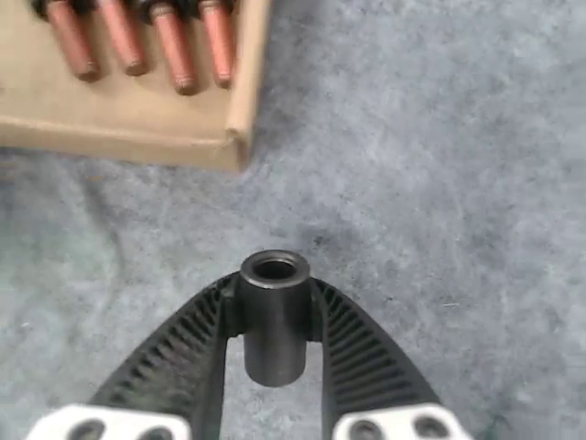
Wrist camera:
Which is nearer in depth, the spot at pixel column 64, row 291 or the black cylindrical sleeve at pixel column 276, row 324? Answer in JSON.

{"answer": "black cylindrical sleeve at pixel column 276, row 324"}

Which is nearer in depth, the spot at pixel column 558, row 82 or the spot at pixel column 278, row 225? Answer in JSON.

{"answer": "spot at pixel column 278, row 225"}

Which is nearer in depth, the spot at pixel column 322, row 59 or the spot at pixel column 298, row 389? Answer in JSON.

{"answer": "spot at pixel column 298, row 389"}

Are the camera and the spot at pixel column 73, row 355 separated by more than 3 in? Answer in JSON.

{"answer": true}

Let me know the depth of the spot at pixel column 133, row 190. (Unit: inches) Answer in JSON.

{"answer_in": 6.1}

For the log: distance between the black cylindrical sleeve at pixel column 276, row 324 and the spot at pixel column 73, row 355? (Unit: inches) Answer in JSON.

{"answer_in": 3.1}

